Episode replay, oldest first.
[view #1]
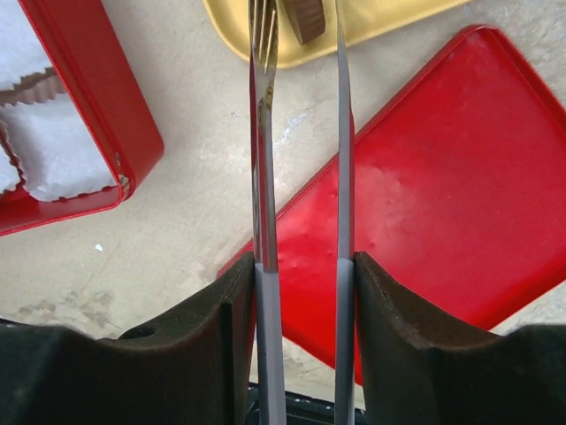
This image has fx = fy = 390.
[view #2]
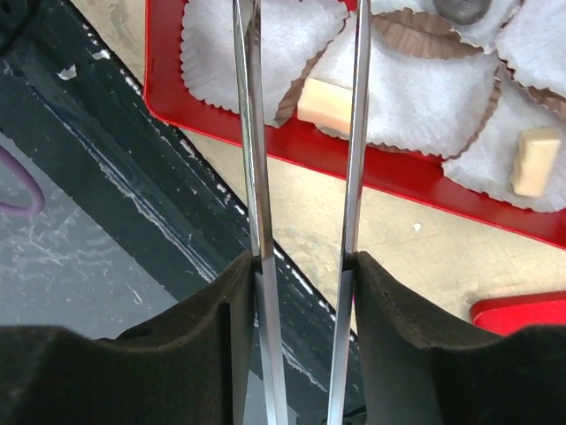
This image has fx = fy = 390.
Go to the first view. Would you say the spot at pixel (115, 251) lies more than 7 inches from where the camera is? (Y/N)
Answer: Y
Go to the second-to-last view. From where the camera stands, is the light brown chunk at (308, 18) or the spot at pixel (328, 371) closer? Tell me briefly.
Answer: Should be the light brown chunk at (308, 18).
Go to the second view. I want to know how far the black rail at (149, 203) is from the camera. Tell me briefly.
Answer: Around 11.6 inches.
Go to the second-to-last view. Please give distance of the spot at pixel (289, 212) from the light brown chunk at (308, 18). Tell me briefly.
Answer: Estimated: 4.8 inches.
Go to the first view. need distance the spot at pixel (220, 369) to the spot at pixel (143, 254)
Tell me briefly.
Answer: Around 8.8 inches, point to point.
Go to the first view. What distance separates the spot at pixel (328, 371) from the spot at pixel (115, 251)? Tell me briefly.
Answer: It comes to 8.1 inches.
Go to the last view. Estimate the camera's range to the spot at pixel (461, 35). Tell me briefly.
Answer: I'd estimate 7.1 inches.
